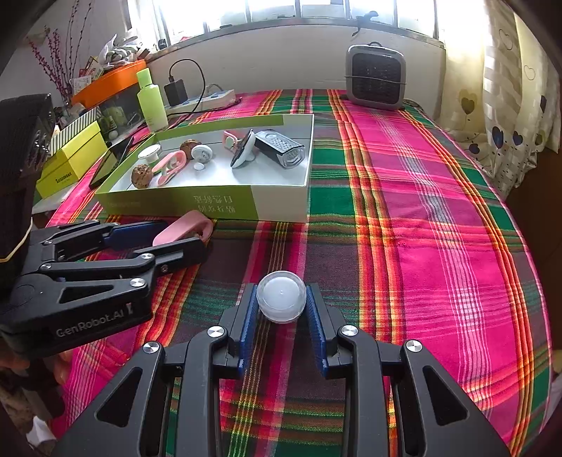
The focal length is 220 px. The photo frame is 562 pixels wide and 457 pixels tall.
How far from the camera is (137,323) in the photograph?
73mm

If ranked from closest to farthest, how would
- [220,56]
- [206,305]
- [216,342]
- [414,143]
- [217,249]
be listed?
[216,342], [206,305], [217,249], [414,143], [220,56]

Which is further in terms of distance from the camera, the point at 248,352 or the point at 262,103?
the point at 262,103

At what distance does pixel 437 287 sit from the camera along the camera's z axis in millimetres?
116

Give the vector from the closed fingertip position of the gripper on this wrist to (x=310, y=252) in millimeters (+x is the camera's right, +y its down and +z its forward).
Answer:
(20, -25, 19)

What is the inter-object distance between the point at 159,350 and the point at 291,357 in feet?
0.233

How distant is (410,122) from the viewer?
11.73 inches

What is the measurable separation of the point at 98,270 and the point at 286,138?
204mm

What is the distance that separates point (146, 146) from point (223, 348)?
0.308 metres

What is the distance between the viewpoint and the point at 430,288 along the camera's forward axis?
0.383ft

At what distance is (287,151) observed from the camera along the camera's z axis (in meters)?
0.195

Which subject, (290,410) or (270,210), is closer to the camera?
(290,410)

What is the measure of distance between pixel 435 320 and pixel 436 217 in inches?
3.74

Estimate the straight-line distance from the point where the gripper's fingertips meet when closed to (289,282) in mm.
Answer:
18

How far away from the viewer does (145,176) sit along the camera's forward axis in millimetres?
214

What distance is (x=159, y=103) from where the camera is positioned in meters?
0.340

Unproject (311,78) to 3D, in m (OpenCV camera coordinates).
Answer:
(0.093, -0.452, 0.496)

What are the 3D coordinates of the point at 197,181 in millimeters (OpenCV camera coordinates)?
(-89, -59, 218)

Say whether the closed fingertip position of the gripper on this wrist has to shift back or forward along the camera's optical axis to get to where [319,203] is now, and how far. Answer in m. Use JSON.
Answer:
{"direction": "forward", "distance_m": 0.048}

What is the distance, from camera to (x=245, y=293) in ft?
0.357

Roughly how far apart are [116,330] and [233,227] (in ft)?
0.389

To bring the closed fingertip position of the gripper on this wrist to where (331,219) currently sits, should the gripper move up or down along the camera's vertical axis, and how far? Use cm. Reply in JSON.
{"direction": "up", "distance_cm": 4.9}

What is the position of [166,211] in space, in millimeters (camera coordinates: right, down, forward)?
(-105, -23, 181)

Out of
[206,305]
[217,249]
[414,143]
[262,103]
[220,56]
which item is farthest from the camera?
[220,56]

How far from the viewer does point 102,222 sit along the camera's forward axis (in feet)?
0.657

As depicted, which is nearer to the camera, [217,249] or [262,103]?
[217,249]

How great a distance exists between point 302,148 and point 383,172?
8.6 centimetres
